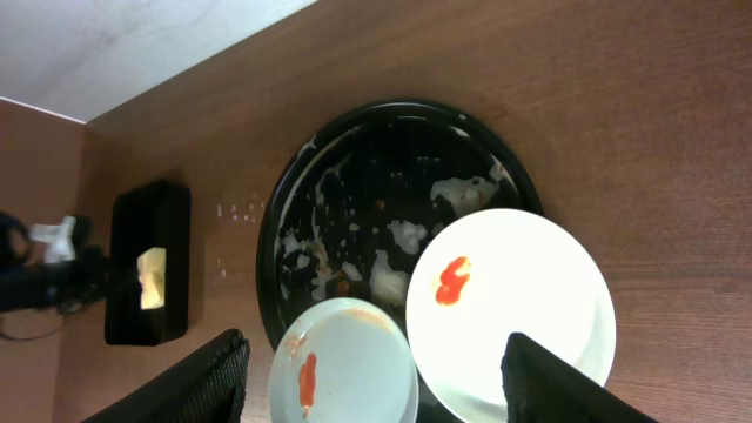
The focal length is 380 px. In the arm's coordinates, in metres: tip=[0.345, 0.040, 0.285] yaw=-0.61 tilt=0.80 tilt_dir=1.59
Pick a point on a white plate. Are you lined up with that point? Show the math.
White plate: pixel (516, 311)
Where the gripper would land, going straight down: (541, 303)
Gap right in the image ≈ -0.022 m
Gap up in the image ≈ -0.009 m
Image right, in the arm's axes = (cos(yaw), sin(yaw)) = (cos(-0.61), sin(-0.61)) = (0.820, -0.573)
Image up, in the arm's axes = (-sin(yaw), cos(yaw)) = (0.573, 0.820)
Move = gap right × image right + gap up × image up = -0.022 × (0.820, -0.573) + (-0.009) × (0.573, 0.820) = (-0.023, 0.005) m
Goal = tip + move = (0.345, 0.040) + (-0.023, 0.005) = (0.322, 0.045) m
Distance to move = √((-0.023)² + 0.005²) = 0.024 m
Lined up (within 0.02 m)? 0.024 ≥ 0.02, so no
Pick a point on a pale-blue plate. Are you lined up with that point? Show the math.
Pale-blue plate: pixel (347, 370)
Where the gripper would land, going straight down: (541, 303)
Gap right in the image ≈ -0.208 m
Gap up in the image ≈ -0.081 m
Image right, in the arm's axes = (cos(yaw), sin(yaw)) = (cos(-0.61), sin(-0.61)) = (0.820, -0.573)
Image up, in the arm's axes = (-sin(yaw), cos(yaw)) = (0.573, 0.820)
Move = gap right × image right + gap up × image up = -0.208 × (0.820, -0.573) + (-0.081) × (0.573, 0.820) = (-0.217, 0.053) m
Goal = tip + move = (0.345, 0.040) + (-0.217, 0.053) = (0.128, 0.093) m
Distance to move = √((-0.217)² + 0.053²) = 0.223 m
Lined up (within 0.02 m)? 0.223 ≥ 0.02, so no
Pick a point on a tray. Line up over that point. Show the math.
Tray: pixel (276, 235)
Where the gripper would land, going straight down: (541, 303)
Gap right in the image ≈ -0.333 m
Gap up in the image ≈ 0.080 m
Image right, in the arm's axes = (cos(yaw), sin(yaw)) = (cos(-0.61), sin(-0.61)) = (0.820, -0.573)
Image up, in the arm's axes = (-sin(yaw), cos(yaw)) = (0.573, 0.820)
Move = gap right × image right + gap up × image up = -0.333 × (0.820, -0.573) + 0.080 × (0.573, 0.820) = (-0.227, 0.256) m
Goal = tip + move = (0.345, 0.040) + (-0.227, 0.256) = (0.118, 0.296) m
Distance to move = √((-0.227)² + 0.256²) = 0.342 m
Lined up already (within 0.02 m)? 0.342 ≥ 0.02, so no
